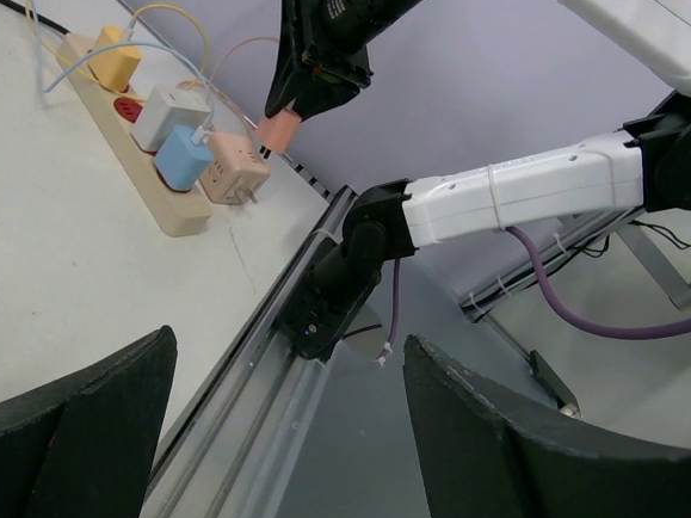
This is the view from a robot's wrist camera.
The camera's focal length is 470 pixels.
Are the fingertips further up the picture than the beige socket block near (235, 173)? No.
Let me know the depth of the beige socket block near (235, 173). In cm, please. Depth: 50 cm.
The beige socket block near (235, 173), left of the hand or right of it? Pretty sure it's left.
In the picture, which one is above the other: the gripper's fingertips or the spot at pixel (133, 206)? The spot at pixel (133, 206) appears above the gripper's fingertips in the picture.
